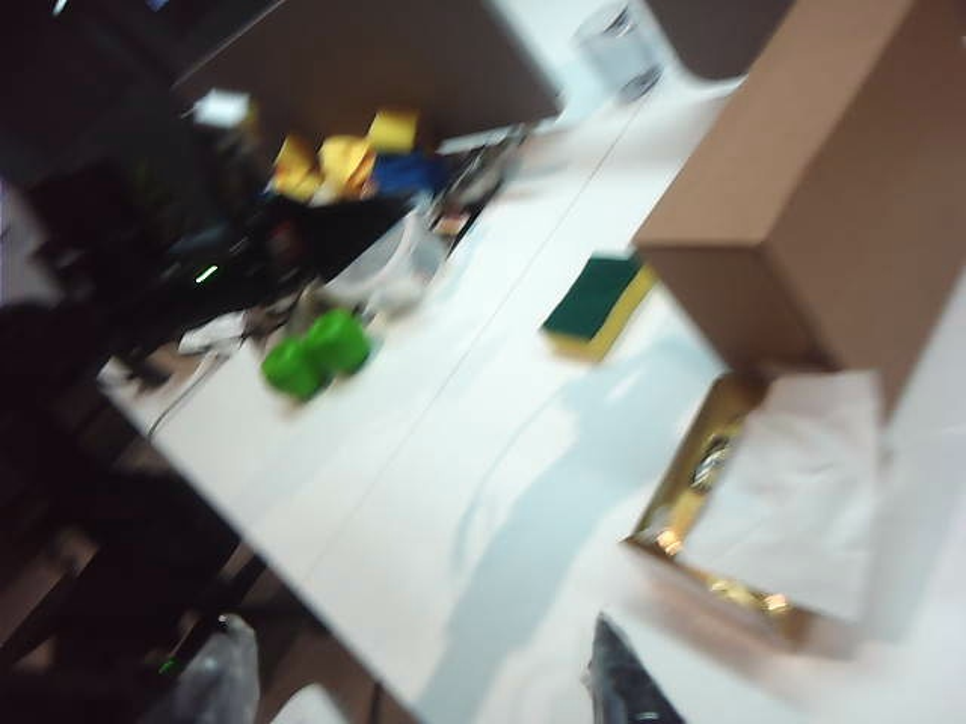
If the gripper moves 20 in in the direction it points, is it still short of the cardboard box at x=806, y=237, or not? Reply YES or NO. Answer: NO
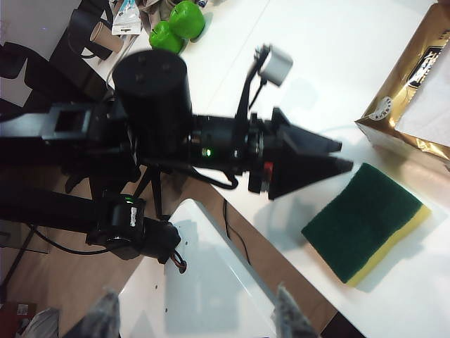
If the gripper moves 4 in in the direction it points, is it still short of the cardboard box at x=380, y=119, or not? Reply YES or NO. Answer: YES
